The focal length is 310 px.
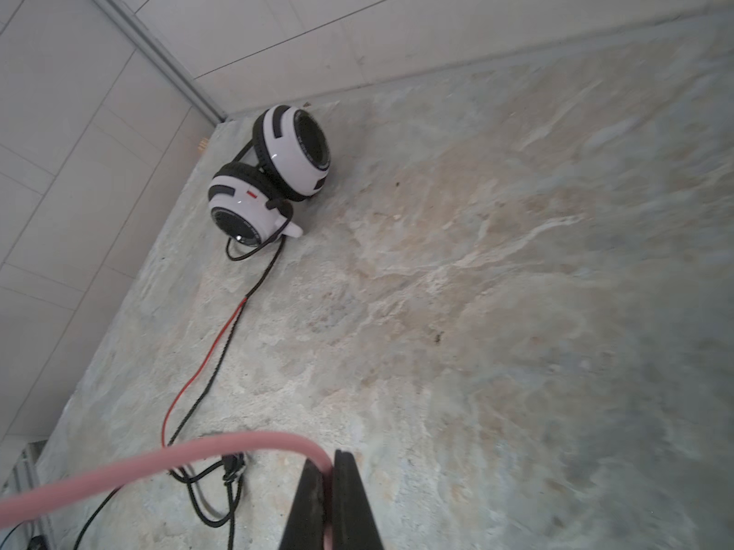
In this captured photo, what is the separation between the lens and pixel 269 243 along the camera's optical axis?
37.0 centimetres

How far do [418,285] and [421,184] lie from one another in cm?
10.7

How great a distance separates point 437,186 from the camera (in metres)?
0.32

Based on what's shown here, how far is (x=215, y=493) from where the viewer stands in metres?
0.29

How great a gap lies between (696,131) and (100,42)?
79.4 centimetres

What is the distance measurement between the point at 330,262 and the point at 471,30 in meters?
0.28

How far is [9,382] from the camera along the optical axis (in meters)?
0.47

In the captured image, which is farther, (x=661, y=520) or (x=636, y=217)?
(x=636, y=217)

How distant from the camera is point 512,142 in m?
0.31

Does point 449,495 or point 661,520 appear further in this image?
point 449,495

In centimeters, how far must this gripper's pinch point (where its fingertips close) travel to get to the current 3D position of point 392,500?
16.8

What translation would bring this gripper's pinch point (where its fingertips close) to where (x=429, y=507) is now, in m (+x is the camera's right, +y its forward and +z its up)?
(0.055, 0.122, -0.095)

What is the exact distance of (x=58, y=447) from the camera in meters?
0.45

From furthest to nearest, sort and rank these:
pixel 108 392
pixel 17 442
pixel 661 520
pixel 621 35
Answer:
pixel 17 442, pixel 108 392, pixel 621 35, pixel 661 520

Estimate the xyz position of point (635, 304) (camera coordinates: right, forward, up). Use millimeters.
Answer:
(167, 216, -18)

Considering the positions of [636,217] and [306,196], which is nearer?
[636,217]

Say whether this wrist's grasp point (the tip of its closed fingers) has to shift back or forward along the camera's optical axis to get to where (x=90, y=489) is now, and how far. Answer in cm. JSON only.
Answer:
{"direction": "back", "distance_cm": 3.0}

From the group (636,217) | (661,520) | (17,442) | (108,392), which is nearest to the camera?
(661,520)

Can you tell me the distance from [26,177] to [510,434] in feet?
2.46

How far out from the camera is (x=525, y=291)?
24.6 cm

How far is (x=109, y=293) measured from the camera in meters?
0.57

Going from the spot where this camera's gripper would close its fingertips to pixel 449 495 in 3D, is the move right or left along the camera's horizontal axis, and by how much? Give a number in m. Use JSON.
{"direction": "right", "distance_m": 0.068}

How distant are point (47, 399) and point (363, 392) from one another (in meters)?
0.68

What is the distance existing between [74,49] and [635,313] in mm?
810

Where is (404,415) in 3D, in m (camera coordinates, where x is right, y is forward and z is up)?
(0.028, 0.244, -0.105)

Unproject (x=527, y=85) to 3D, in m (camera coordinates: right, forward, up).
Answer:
(0.148, 0.325, 0.166)

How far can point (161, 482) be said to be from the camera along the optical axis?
12.69 inches
